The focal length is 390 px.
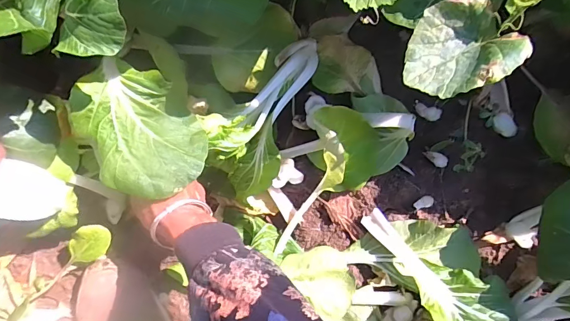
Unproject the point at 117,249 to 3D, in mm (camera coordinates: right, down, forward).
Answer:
(-206, 109, 476)

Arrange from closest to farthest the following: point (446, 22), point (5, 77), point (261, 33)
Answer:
point (446, 22) → point (5, 77) → point (261, 33)

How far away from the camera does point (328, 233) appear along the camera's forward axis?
48.3cm

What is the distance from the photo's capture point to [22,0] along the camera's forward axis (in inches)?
10.45

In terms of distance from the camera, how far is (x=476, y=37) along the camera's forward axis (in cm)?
27.9

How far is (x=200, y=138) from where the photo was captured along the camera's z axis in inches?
15.42

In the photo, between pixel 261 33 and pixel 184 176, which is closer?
pixel 184 176

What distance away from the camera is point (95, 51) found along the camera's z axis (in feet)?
0.937

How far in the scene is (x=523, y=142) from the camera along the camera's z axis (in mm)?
455

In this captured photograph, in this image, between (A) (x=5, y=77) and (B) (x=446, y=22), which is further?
(A) (x=5, y=77)

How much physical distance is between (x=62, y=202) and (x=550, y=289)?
20.28 inches

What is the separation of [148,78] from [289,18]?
0.179m

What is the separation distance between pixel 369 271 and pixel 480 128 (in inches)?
8.45

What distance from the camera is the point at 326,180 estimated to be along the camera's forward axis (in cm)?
45.8

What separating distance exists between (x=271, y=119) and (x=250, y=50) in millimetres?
90

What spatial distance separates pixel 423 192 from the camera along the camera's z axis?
0.466 metres

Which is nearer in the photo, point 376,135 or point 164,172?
point 164,172

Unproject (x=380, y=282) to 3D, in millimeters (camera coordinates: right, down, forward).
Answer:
(113, 144, 458)

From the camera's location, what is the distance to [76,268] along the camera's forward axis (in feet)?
1.475

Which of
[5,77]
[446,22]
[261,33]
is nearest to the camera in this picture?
[446,22]

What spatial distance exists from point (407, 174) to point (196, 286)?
284mm

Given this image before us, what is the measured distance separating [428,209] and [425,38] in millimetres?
245

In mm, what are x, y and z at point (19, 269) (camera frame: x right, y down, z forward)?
(-308, 126, 450)
